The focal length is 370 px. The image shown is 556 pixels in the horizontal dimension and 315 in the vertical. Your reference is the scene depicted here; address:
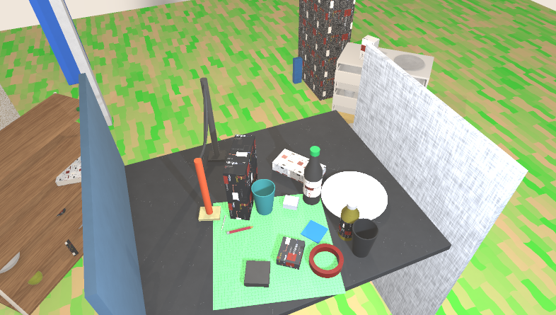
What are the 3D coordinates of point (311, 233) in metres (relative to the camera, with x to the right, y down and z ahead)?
(0.107, 0.242, 1.184)

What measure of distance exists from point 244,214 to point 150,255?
0.311m

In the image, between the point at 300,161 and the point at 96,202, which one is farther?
the point at 300,161

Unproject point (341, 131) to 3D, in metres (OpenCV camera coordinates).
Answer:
(0.263, -0.109, 1.552)

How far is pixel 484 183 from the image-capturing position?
111.2 centimetres

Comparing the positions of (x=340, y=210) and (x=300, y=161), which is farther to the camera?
(x=300, y=161)

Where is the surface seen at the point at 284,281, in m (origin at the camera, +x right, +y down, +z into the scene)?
(0.017, 0.356, 1.073)

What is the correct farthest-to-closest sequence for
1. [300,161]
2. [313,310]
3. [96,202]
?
[313,310]
[300,161]
[96,202]

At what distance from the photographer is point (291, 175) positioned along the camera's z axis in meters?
1.352

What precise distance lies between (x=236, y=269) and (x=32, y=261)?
147.2 centimetres

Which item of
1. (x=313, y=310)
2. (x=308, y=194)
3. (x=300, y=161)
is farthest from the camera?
(x=313, y=310)

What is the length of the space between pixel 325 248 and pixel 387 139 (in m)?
0.620

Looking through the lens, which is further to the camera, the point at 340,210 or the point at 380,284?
the point at 380,284

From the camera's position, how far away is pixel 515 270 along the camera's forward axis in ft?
6.926

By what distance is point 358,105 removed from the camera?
1.682m

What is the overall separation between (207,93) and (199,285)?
601 mm

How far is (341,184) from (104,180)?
76.7cm

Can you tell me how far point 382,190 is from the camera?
1295 mm

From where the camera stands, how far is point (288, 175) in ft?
4.467

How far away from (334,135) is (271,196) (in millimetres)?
488

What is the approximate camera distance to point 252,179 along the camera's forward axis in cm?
123.1

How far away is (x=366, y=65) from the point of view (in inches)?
60.45

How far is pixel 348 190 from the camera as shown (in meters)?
1.310
